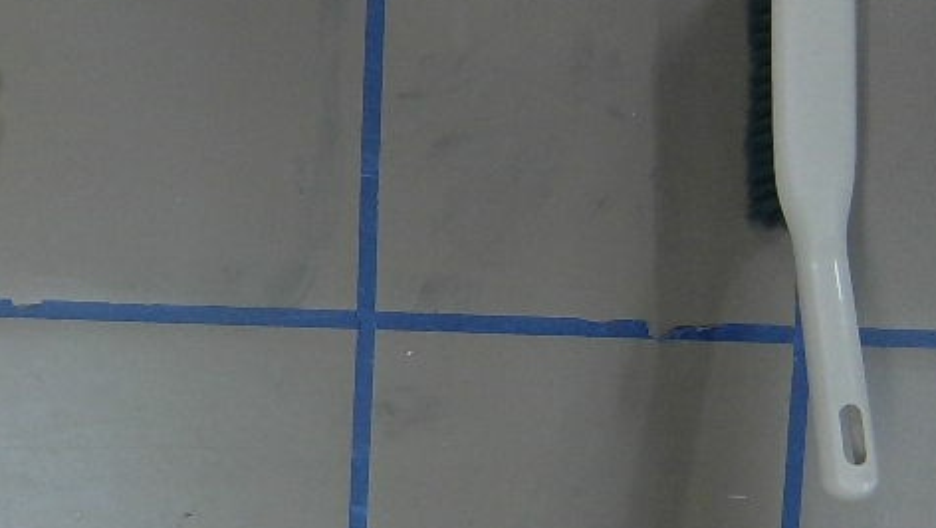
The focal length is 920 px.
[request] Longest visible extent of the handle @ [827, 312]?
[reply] About 121 mm.
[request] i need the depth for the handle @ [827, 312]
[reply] It's 446 mm away.
